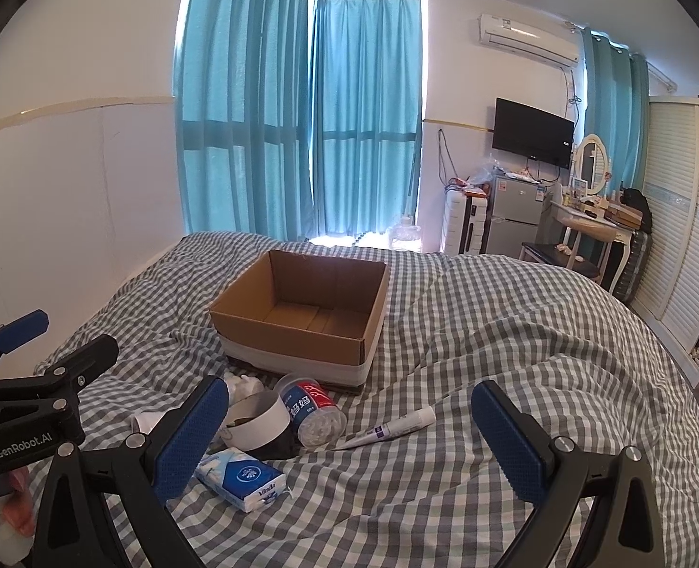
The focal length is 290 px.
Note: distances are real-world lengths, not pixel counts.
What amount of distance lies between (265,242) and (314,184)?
5.995ft

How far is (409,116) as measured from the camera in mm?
2124

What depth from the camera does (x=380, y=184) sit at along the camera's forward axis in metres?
2.437

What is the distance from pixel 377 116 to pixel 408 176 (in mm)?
581

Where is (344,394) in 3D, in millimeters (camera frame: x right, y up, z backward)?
(-6, -153, -386)

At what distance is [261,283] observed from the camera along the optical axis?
500 mm

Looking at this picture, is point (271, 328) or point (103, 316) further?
point (103, 316)

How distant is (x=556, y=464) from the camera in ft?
0.166

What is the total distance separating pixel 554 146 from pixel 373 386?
8.136 ft

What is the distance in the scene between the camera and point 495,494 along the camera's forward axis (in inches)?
6.31

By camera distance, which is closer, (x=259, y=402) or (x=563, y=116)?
(x=259, y=402)

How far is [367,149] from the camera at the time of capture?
7.570 feet

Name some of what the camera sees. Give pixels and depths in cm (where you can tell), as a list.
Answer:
- suitcase [465,226]: 192.2 cm
- blue tissue pack [243,482]: 18.7 cm
- small fridge [518,214]: 182.0 cm
- bed [466,340]: 40.7 cm
- clear cotton-swab jar [311,411]
- wardrobe [684,204]

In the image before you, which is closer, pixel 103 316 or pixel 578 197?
pixel 103 316

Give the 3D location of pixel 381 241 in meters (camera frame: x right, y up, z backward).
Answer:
(0.232, 0.312, -2.145)

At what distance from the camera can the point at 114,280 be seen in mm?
673

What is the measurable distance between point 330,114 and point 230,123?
1.288 meters

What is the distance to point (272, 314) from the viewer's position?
1.729 feet
